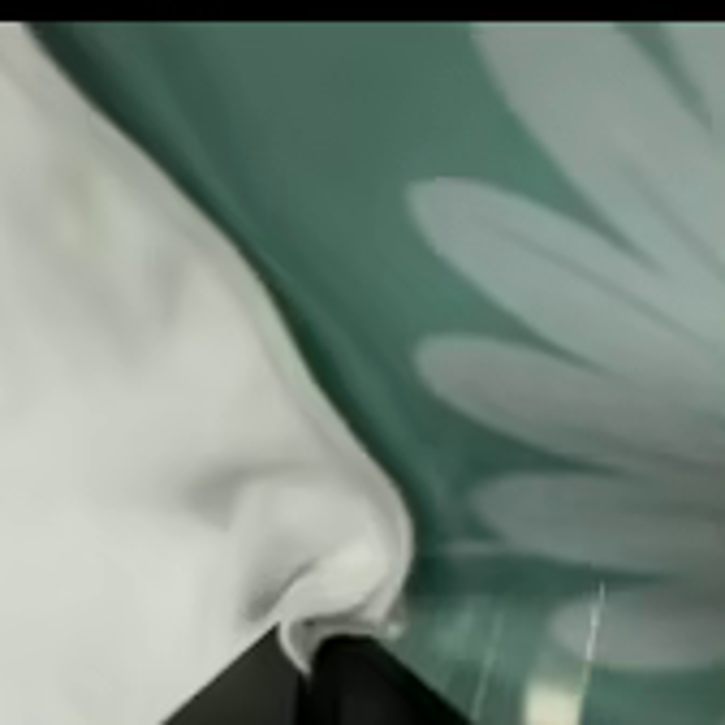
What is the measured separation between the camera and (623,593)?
14.7 cm

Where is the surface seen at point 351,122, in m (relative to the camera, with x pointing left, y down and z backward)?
(0.001, -0.029, -0.122)

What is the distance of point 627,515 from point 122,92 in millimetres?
90

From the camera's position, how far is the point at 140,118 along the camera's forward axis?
0.451 feet

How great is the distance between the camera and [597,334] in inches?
4.85

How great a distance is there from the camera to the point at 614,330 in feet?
0.399

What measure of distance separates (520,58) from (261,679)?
0.098 meters

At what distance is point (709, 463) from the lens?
126 mm

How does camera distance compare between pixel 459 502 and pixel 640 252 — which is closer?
pixel 640 252

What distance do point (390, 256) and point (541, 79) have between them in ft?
0.105

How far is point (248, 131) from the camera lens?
5.11 inches

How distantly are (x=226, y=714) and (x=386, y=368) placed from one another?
2.15 inches

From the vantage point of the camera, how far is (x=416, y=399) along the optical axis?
145mm

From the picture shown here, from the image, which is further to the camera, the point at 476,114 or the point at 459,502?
the point at 459,502

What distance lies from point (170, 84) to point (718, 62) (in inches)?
2.66

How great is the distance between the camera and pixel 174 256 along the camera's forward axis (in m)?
0.148

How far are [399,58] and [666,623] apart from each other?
90 mm

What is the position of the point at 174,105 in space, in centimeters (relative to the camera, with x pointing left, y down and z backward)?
(2.5, -3.4, -13.3)

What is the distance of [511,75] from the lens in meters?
0.109

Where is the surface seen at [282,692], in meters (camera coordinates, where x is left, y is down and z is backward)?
(0.012, 0.050, -0.147)
